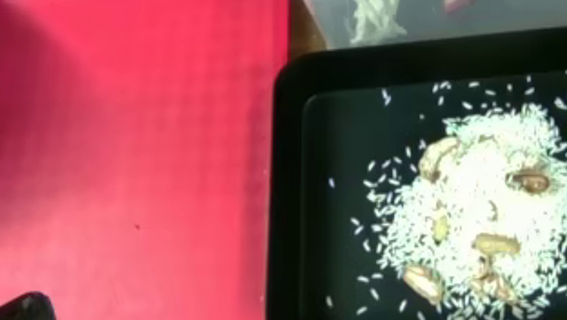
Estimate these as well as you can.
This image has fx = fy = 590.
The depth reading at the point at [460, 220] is 351 mm.
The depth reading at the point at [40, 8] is 506 mm.
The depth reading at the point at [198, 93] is 437 mm.
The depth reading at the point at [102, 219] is 423 mm.
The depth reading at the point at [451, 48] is 365 mm.
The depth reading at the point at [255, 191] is 400 mm.
